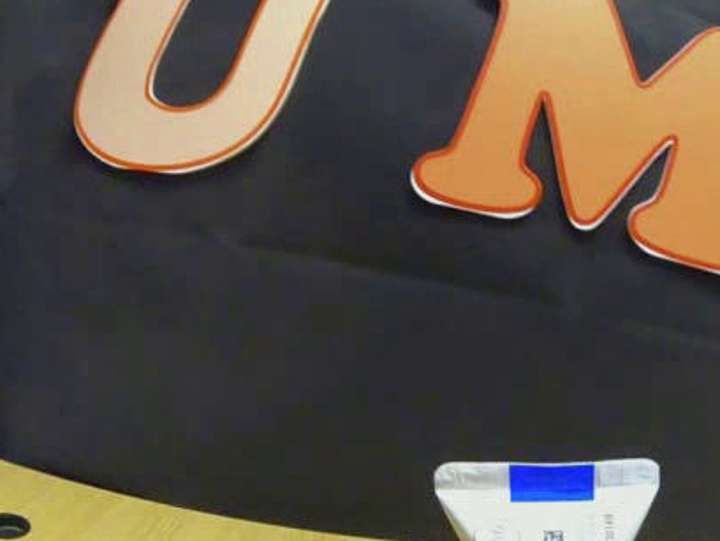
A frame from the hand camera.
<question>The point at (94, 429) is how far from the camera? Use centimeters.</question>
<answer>I'd say 59.3 cm.</answer>
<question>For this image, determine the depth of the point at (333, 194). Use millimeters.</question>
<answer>It's about 552 mm away.</answer>
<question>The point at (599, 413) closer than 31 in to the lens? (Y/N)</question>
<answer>Y</answer>
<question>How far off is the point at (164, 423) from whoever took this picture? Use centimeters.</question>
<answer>Roughly 58.2 cm from the viewpoint.</answer>
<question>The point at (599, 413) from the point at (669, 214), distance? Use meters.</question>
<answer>They're about 0.252 m apart.</answer>
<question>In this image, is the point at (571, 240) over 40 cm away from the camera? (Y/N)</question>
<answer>Y</answer>
